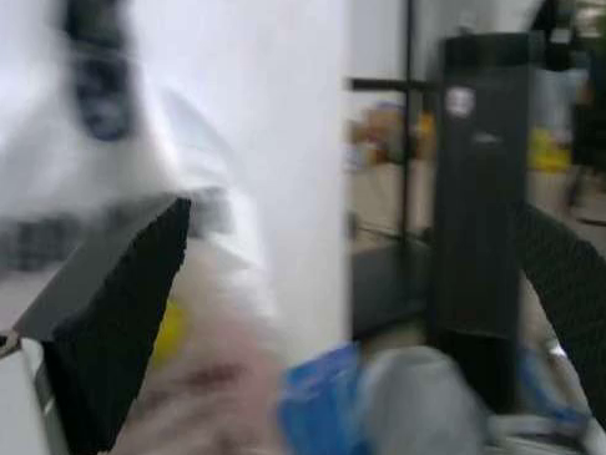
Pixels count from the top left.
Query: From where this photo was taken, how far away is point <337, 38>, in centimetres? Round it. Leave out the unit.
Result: 74
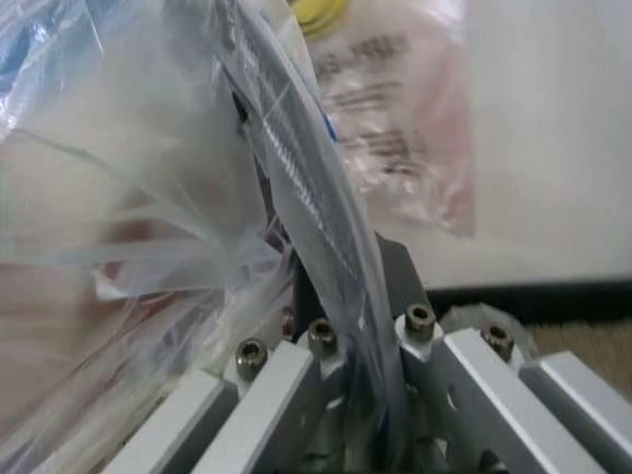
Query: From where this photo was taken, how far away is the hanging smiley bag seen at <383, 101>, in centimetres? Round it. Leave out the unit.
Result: 33
